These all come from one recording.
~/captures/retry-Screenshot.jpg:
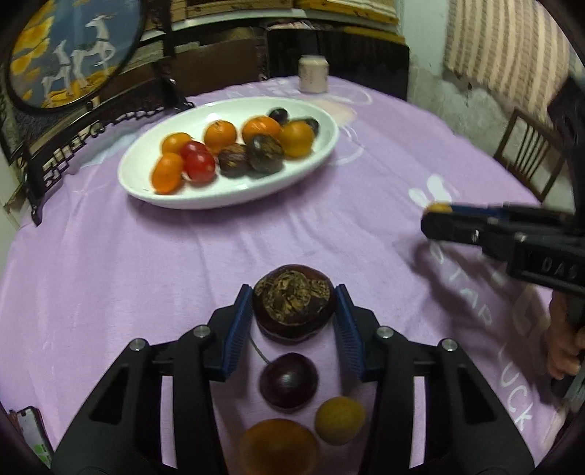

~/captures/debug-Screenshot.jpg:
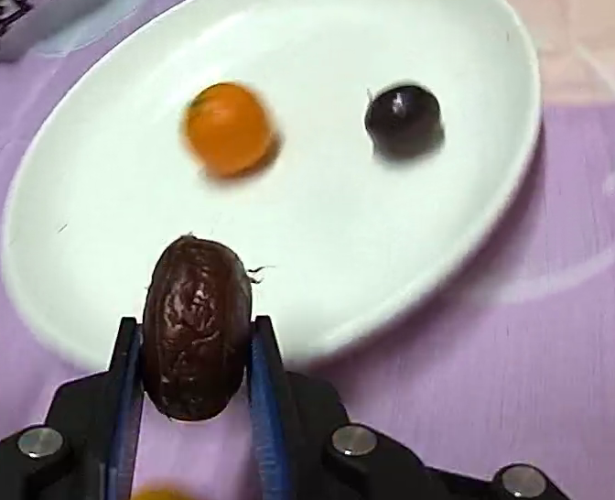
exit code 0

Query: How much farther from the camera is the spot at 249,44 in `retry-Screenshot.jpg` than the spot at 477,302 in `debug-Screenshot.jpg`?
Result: 59.7 cm
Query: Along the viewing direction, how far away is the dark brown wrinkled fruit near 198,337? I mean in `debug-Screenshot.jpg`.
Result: about 10.9 cm
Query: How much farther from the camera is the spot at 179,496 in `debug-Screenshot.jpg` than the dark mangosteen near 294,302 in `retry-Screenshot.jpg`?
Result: 4.9 cm
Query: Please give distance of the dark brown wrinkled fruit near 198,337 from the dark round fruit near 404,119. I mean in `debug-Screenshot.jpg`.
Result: about 13.3 cm
